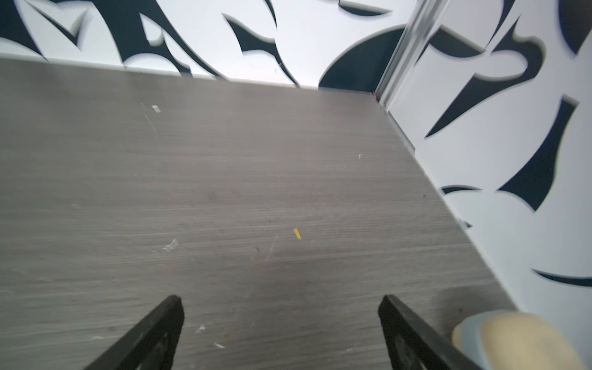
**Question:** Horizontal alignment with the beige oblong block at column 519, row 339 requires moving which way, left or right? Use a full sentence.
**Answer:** The side of the gripper that the beige oblong block at column 519, row 339 is on is the right.

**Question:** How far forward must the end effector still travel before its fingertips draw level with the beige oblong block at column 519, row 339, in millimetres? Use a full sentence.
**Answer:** The fingertips would draw level with the beige oblong block at column 519, row 339 after a forward move of 22 millimetres.

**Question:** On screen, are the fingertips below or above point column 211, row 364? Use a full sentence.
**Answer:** The fingertips appear above point column 211, row 364 in the 2D image.

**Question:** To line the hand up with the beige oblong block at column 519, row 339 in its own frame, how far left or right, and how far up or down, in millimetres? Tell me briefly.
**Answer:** Go 169 millimetres to the right and 69 millimetres down.

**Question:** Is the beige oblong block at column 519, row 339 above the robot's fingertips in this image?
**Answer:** No.

